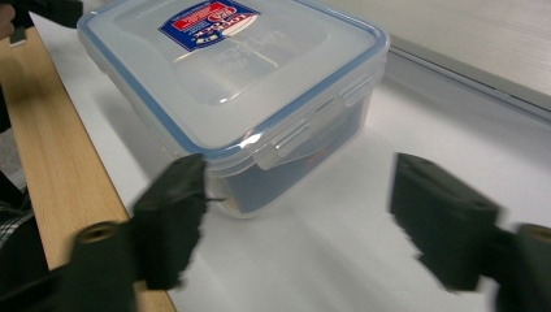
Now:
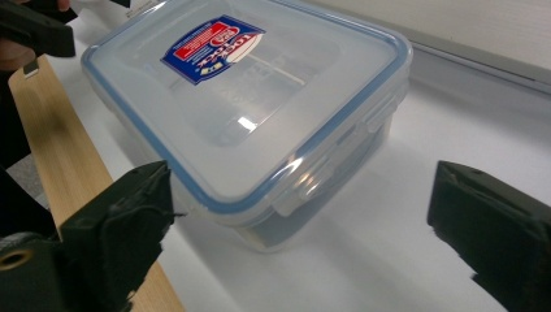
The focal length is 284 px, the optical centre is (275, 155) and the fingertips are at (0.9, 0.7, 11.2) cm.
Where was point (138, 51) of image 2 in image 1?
[137, 20]
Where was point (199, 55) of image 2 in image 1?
[196, 27]
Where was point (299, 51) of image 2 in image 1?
[290, 32]
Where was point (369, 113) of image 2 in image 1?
[347, 88]
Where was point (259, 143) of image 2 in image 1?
[243, 104]
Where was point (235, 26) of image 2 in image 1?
[233, 7]
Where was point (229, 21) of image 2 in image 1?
[227, 2]
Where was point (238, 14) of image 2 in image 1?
out of view
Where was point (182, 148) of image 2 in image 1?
[171, 103]
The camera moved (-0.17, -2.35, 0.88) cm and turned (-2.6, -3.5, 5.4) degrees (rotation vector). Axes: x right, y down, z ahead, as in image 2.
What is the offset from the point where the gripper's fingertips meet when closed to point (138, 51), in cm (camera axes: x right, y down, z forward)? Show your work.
In image 1: (137, 20)
Lens distortion: small
With the camera's turn undone = (137, 20) rotated by (2.6, 3.5, -5.4) degrees = (143, 21)
Disparity in y = 21 − 51 = -30 px
Pixels from centre = 21 − 155 = -134 px
Depth = (focal length × move down − pixels from centre × move ahead) / disparity = (284 × (-2.35) − (-134) × 0.88) / (-30) = (-667.4 − (-117.92)) / (-30) = -549.48 / (-30) = 18.3 cm
Right of the camera = (x − centre x) × depth / focal length = (138 − 275) × 18.3 / 284 = -8.8 cm
Down from the camera = (y − centre y) × depth / focal length = (51 − 155) × 18.3 / 284 = -6.7 cm
From the fingertips = (right, down, depth) − fingertips = (-8.8, -6.7, 18.3) − (0.9, 0.7, 11.2) = (-9.7, -7.4, 7.1) cm
Between the fingers? no
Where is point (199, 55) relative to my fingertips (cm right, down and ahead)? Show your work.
In image 1: (196, 27)
Lens distortion: small
With the camera's turn undone = (196, 27) rotated by (2.6, 3.5, -5.4) degrees = (201, 21)
Disparity in y = 21 − 55 = -34 px
Pixels from centre = 21 − 155 = -134 px
Depth = (focal length × move down − pixels from centre × move ahead) / disparity = (284 × (-2.35) − (-134) × 0.88) / (-34) = (-667.4 − (-117.92)) / (-34) = -549.48 / (-34) = 16.2 cm
Right of the camera = (x − centre x) × depth / focal length = (199 − 275) × 16.2 / 284 = -4.3 cm
Down from the camera = (y − centre y) × depth / focal length = (55 − 155) × 16.2 / 284 = -5.7 cm
From the fingertips = (right, down, depth) − fingertips = (-4.3, -5.7, 16.2) − (0.9, 0.7, 11.2) = (-5.2, -6.4, 5.0) cm
Between the fingers? no
